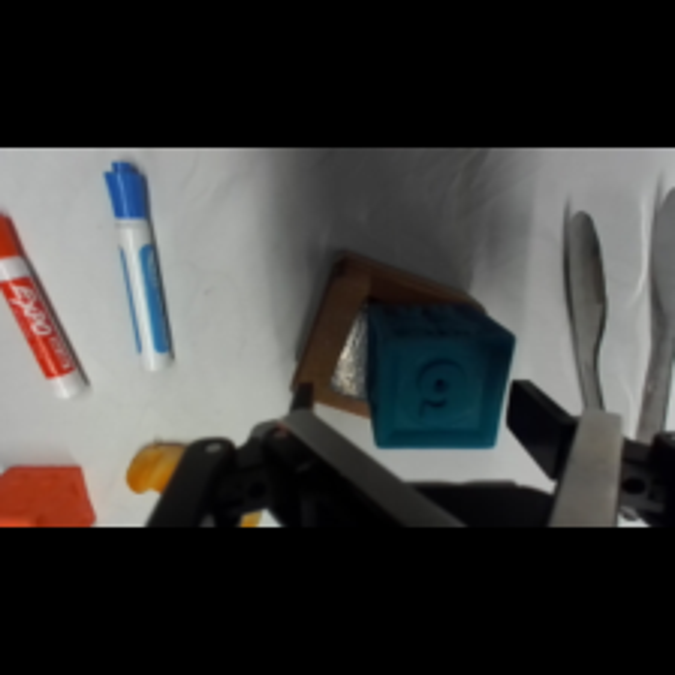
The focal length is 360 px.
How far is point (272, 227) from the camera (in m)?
0.218
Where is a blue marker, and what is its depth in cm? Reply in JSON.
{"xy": [128, 188], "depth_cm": 20.0}
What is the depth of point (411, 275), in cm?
21.8
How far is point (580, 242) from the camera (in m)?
0.220
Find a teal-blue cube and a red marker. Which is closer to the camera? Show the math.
Teal-blue cube: pixel (438, 375), depth ≈ 16.9 cm
Red marker: pixel (19, 287), depth ≈ 22.0 cm
Comparison: 16.9 < 22.0
Answer: teal-blue cube
